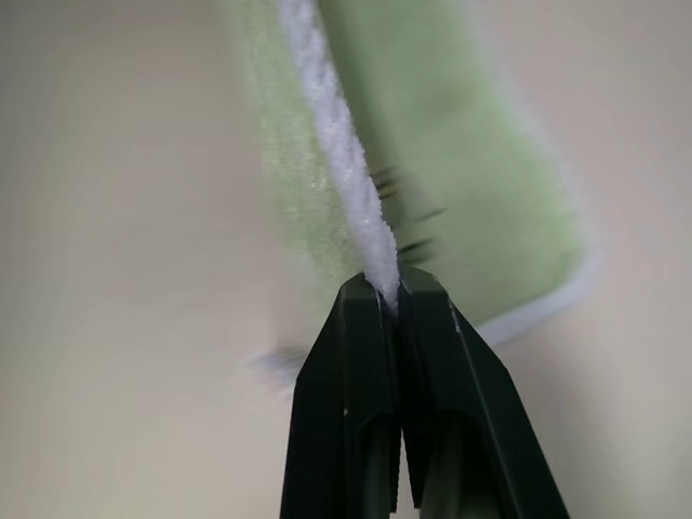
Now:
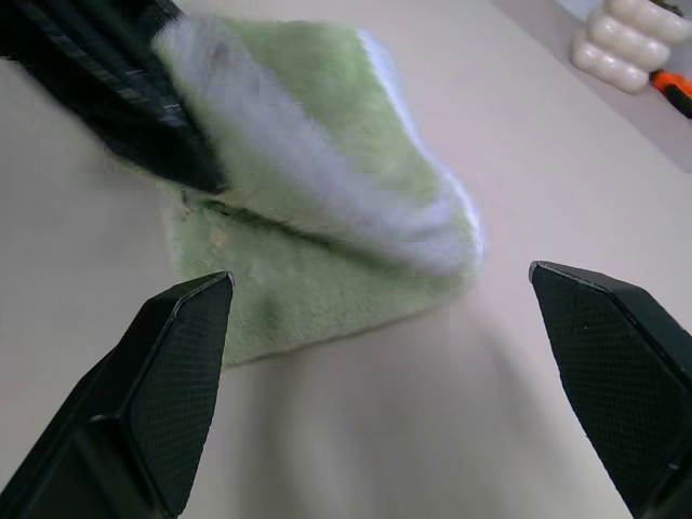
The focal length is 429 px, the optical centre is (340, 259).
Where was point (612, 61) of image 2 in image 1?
out of view
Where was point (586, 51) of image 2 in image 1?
out of view
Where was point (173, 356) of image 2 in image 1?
on the gripper
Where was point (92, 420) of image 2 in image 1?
on the gripper
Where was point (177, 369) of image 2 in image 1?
on the gripper
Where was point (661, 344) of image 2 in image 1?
on the gripper
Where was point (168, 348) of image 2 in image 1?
on the gripper
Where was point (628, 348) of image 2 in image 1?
on the gripper
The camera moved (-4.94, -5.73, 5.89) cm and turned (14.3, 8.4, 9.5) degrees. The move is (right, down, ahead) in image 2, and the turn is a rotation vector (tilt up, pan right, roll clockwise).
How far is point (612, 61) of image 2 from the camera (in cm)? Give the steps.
Match in image 1: out of view, so can't triangulate
Depth ≈ 44.5 cm
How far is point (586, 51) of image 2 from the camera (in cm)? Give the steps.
Match in image 1: out of view, so can't triangulate
Depth ≈ 44.6 cm
